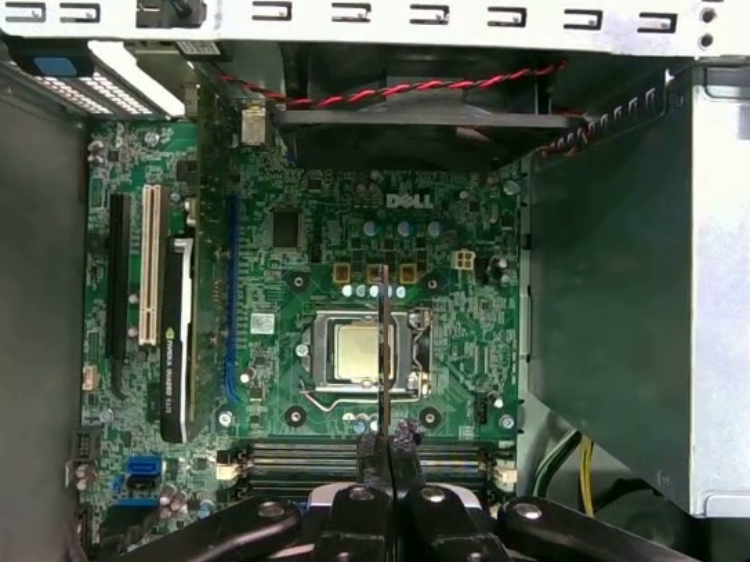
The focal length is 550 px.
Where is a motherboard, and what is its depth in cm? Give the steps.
Location: (238, 261)
Edges: (84, 323), (518, 329)
Span in pixels = sqrt((518 - 84)**2 + (329 - 323)**2) = 434 px
Physical span ~ 24.3 cm
Depth = focal length * physical span / span in pixels = 550 * 24.3 / 434 = 30.8 cm
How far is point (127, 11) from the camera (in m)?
0.152
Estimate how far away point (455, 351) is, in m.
0.307
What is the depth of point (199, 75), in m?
0.225
